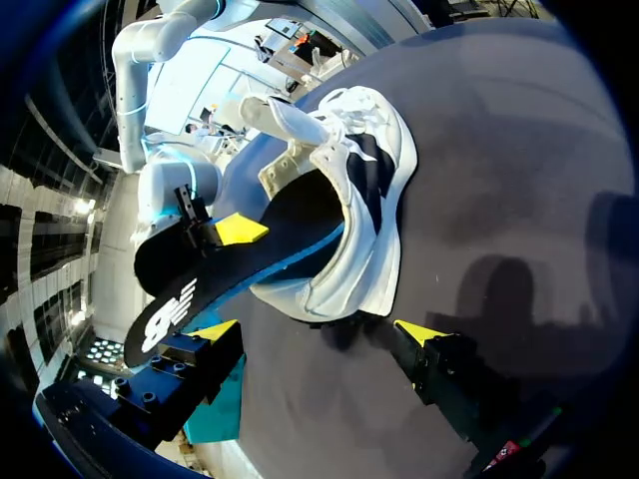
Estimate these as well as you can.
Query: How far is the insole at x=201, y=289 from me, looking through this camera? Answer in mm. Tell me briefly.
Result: The range from the camera to the insole at x=201, y=289 is 109 mm.
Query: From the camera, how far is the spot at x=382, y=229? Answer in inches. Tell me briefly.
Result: The depth of the spot at x=382, y=229 is 7 in.
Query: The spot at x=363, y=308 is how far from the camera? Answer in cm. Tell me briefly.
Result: The spot at x=363, y=308 appears at a camera distance of 18 cm.
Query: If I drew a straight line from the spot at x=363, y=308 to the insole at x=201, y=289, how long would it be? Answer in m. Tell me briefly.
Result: The distance separating the spot at x=363, y=308 and the insole at x=201, y=289 is roughly 0.13 m.
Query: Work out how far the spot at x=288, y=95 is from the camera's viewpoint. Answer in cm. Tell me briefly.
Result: In camera coordinates, the spot at x=288, y=95 has a depth of 283 cm.
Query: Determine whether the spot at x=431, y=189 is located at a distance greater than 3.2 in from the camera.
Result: yes
